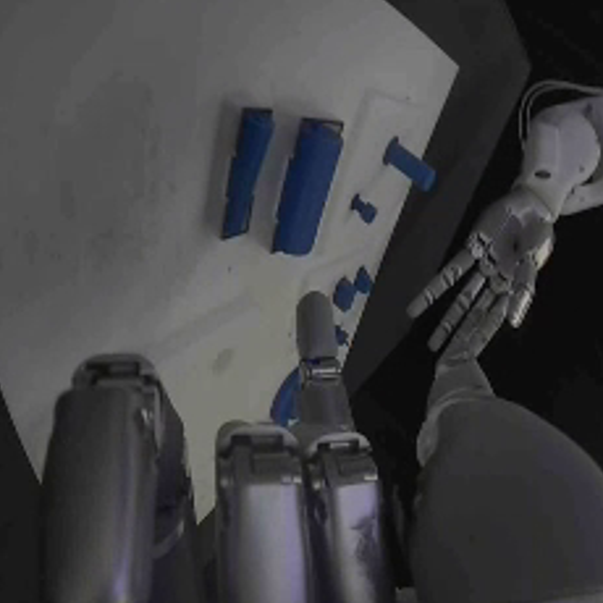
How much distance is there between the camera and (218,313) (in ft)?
0.814

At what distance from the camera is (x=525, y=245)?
0.344 metres

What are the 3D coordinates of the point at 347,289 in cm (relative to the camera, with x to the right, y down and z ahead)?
(4.7, -1.0, 36.5)

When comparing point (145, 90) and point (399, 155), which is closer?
point (145, 90)

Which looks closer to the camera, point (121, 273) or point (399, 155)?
point (121, 273)

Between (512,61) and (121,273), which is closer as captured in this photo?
(121,273)

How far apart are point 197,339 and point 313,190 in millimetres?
110

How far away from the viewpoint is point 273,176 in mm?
230

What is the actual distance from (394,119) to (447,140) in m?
0.178

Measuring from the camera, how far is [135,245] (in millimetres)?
174

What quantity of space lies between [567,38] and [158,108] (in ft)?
4.535

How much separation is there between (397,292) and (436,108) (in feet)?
0.983

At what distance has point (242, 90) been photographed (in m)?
0.177

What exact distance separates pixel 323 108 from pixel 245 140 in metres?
0.075

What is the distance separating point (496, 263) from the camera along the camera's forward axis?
37.5cm

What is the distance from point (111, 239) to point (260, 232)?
10.7 cm

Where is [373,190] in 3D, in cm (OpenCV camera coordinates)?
(6.8, -9.0, 34.4)

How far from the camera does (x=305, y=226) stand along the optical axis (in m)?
0.220

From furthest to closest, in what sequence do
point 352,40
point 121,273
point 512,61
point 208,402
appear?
1. point 512,61
2. point 208,402
3. point 352,40
4. point 121,273

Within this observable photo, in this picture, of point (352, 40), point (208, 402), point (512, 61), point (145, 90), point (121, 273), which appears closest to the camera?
point (145, 90)

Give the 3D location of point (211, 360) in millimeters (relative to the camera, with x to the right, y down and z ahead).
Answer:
(-68, 33, 263)

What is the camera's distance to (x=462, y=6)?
0.287 m

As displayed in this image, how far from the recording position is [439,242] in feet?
2.229
